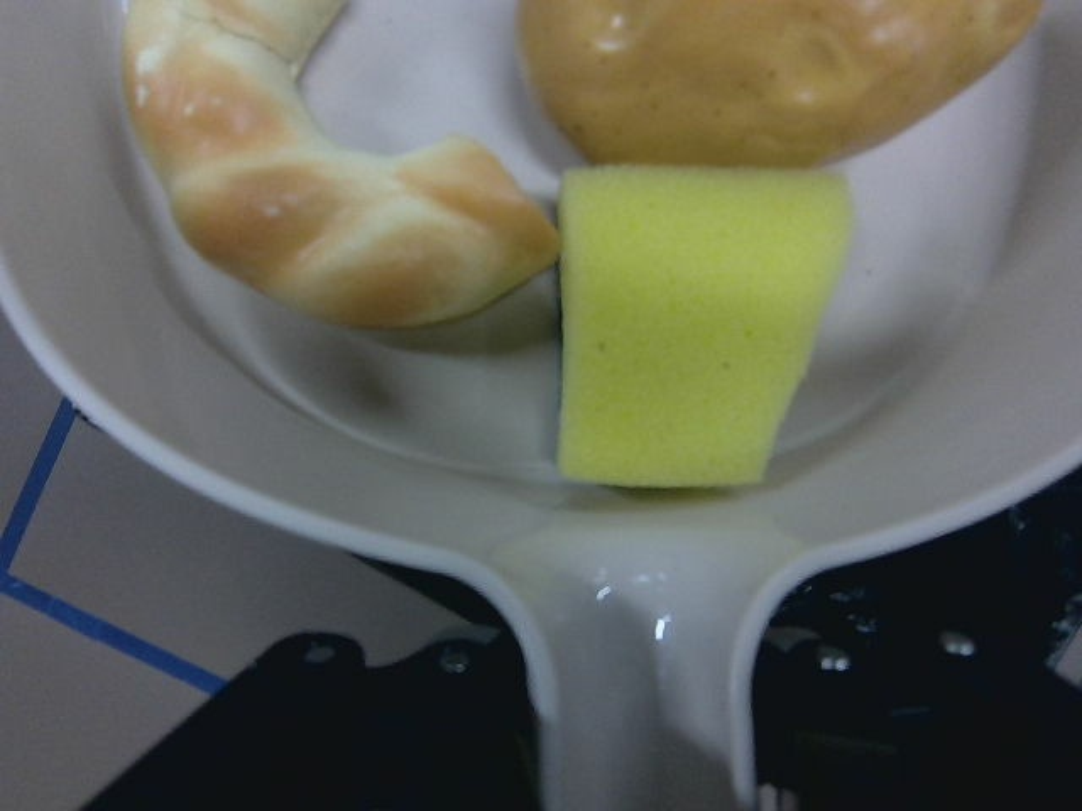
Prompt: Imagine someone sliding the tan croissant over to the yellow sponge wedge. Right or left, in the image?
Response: Right

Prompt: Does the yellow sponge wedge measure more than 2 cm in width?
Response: Yes

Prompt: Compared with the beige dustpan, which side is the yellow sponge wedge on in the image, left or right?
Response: Right

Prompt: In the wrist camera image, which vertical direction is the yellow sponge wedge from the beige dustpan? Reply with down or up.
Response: Up

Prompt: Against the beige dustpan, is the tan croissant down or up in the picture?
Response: Up

